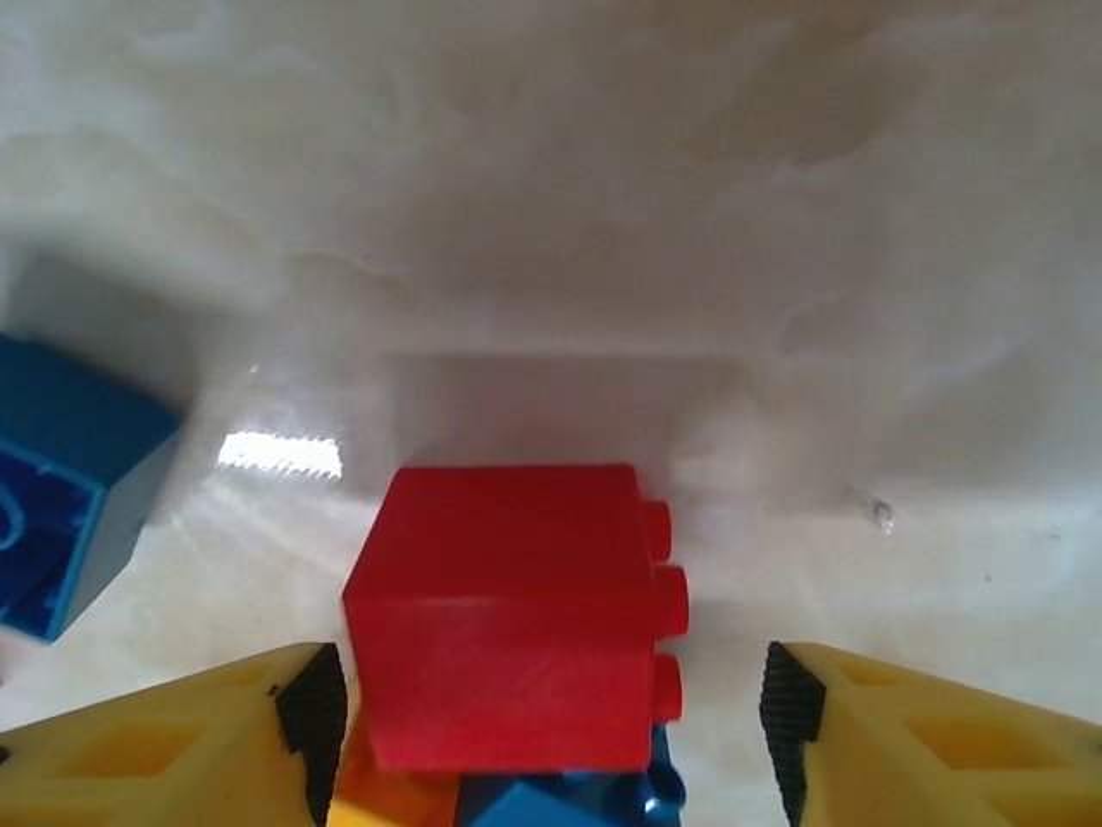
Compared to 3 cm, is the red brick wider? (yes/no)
yes
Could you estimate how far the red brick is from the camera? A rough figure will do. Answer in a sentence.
The distance from the camera to the red brick is 8 cm.
